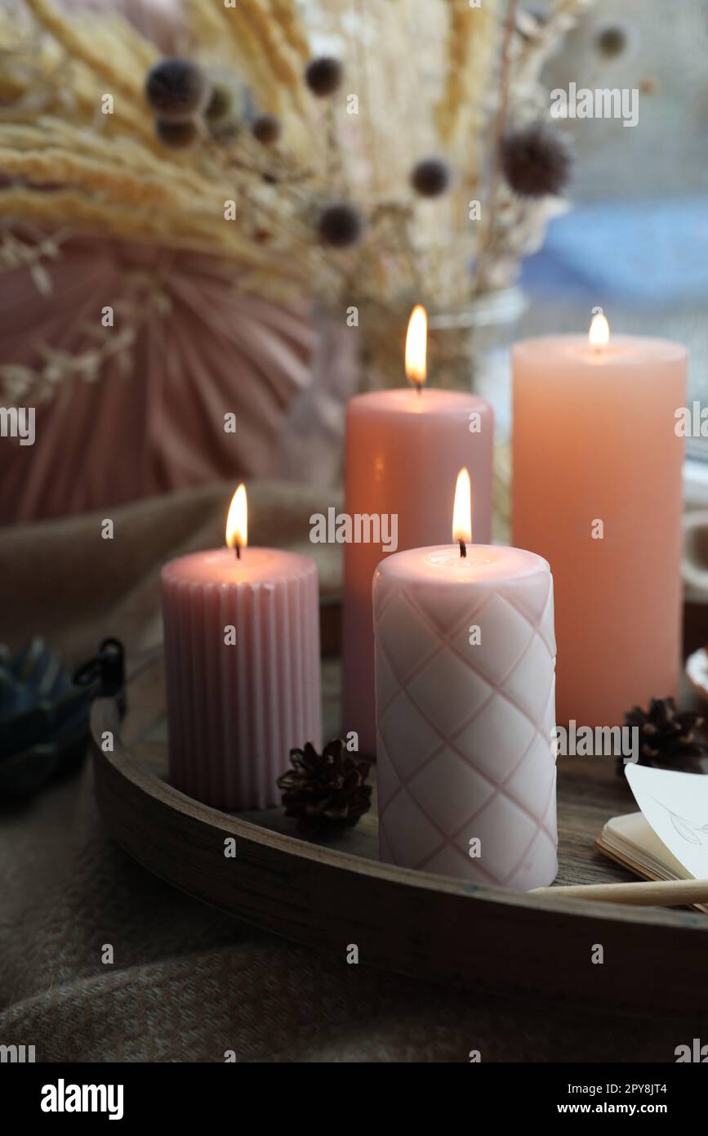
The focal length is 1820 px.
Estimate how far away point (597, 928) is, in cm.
51.8
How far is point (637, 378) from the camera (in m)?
0.657
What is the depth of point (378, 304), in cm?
86.2
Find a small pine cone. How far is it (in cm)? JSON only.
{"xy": [326, 786], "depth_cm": 61.3}
